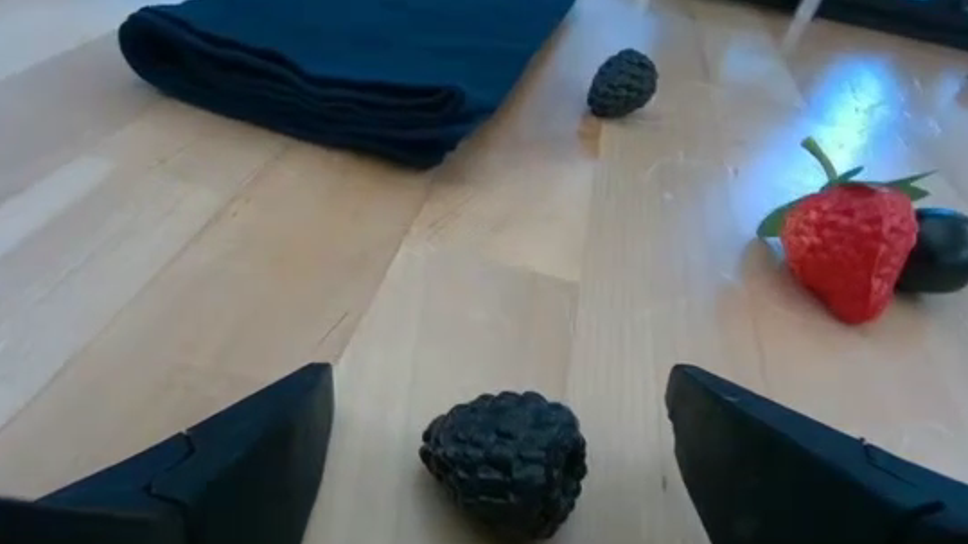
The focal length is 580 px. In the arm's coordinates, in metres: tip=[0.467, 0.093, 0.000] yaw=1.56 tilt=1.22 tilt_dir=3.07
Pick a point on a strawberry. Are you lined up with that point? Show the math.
Strawberry: pixel (846, 243)
Spot straight below the gripper: (487, 417)
Error right in the image ≈ 0.093 m
Error up in the image ≈ 0.051 m
Image right, in the arm's axes = (cos(yaw), sin(yaw)) = (cos(1.56), sin(1.56)) = (0.011, 1.000)
Image up, in the arm's axes = (-sin(yaw), cos(yaw)) = (-1.000, 0.011)
Move = error right * image right + error up * image up = 0.093 * (0.011, 1.000) + 0.051 * (-1.000, 0.011) = (-0.050, 0.094) m
New position = tip + move = (0.467, 0.093) + (-0.050, 0.094) = (0.417, 0.187) m
Length of the move = sqrt((-0.050)^2 + 0.094^2) = 0.106 m
Lined up (within 0.02 m)? 0.106 >= 0.02, so no
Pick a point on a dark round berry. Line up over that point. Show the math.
Dark round berry: pixel (945, 250)
Spot straight below the gripper: (487, 417)
Error right in the image ≈ 0.127 m
Error up in the image ≈ 0.056 m
Image right, in the arm's axes = (cos(yaw), sin(yaw)) = (cos(1.56), sin(1.56)) = (0.011, 1.000)
Image up, in the arm's axes = (-sin(yaw), cos(yaw)) = (-1.000, 0.011)
Move = error right * image right + error up * image up = 0.127 * (0.011, 1.000) + 0.056 * (-1.000, 0.011) = (-0.055, 0.128) m
New position = tip + move = (0.467, 0.093) + (-0.055, 0.128) = (0.412, 0.221) m
Length of the move = sqrt((-0.055)^2 + 0.128^2) = 0.139 m
Lined up to begin with (within 0.02 m)? 0.139 >= 0.02, so no
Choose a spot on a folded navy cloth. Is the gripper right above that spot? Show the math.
Folded navy cloth: pixel (347, 45)
Spot straight below the gripper: (487, 417)
Error right in the image ≈ -0.044 m
Error up in the image ≈ 0.126 m
Image right, in the arm's axes = (cos(yaw), sin(yaw)) = (cos(1.56), sin(1.56)) = (0.011, 1.000)
Image up, in the arm's axes = (-sin(yaw), cos(yaw)) = (-1.000, 0.011)
Move = error right * image right + error up * image up = -0.044 * (0.011, 1.000) + 0.126 * (-1.000, 0.011) = (-0.126, -0.043) m
New position = tip + move = (0.467, 0.093) + (-0.126, -0.043) = (0.341, 0.050) m
Length of the move = sqrt((-0.126)^2 + (-0.043)^2) = 0.133 m
Lined up (within 0.02 m)? 0.133 >= 0.02, so no
